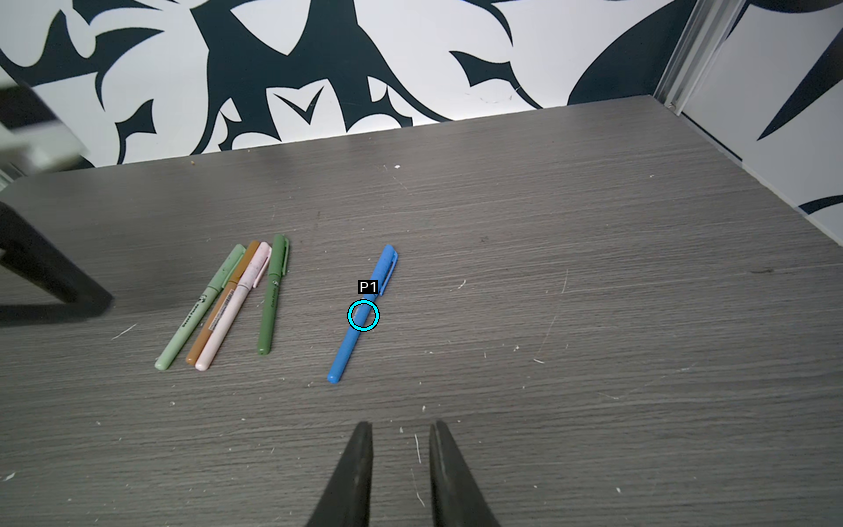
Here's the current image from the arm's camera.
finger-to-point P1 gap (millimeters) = 176
